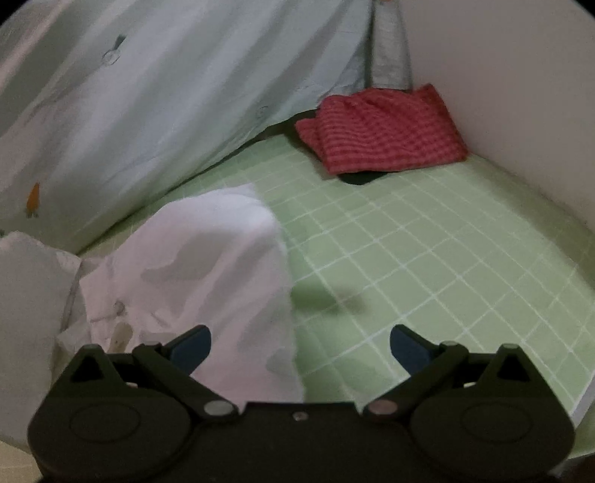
Question: How far does the surface at x=134, y=160 lie from the point of view of this shot?
(A) 19.4 cm
(B) 9.7 cm
(C) 38.8 cm
Answer: (C) 38.8 cm

Question: How far does the folded red checked cloth located at x=382, y=129 lie from the point of view of this shot?
(A) 41.2 cm
(B) 77.8 cm
Answer: (A) 41.2 cm

Question: How far does the white wall located at x=504, y=91 lie from the point of view of this shot?
(A) 29.5 cm
(B) 221.0 cm
(C) 112.9 cm
(D) 57.7 cm
Answer: (A) 29.5 cm

Question: How far does the green checked bedsheet located at x=428, y=260 lie from the point of view of this shot?
(A) 7.2 cm
(B) 48.5 cm
(C) 25.7 cm
(D) 13.6 cm
Answer: (C) 25.7 cm

